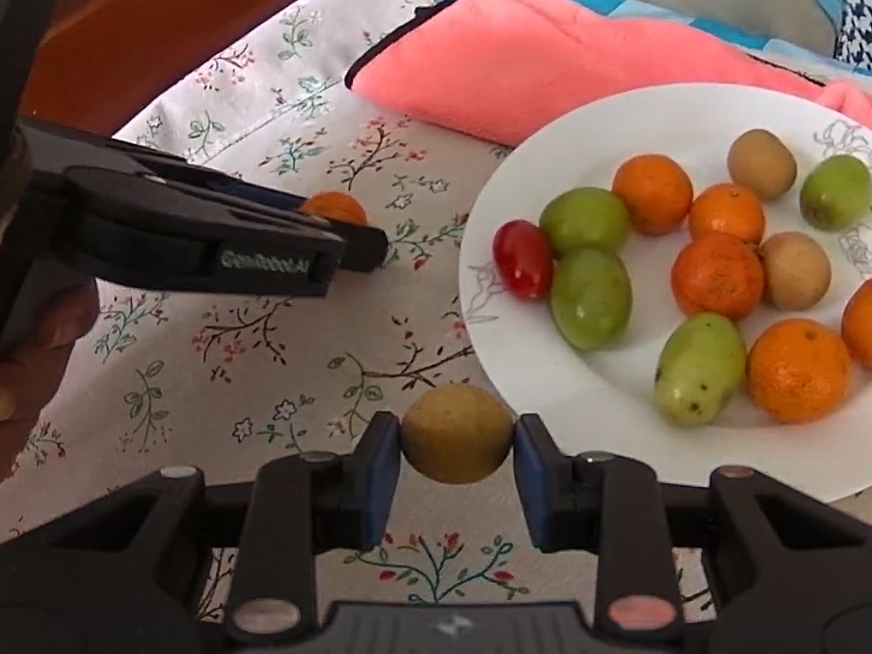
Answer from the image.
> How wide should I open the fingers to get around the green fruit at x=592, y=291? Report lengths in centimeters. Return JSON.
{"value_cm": 2.8}
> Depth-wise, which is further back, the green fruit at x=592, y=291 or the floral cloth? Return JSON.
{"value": "floral cloth"}
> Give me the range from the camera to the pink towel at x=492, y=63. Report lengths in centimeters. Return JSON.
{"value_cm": 31.8}
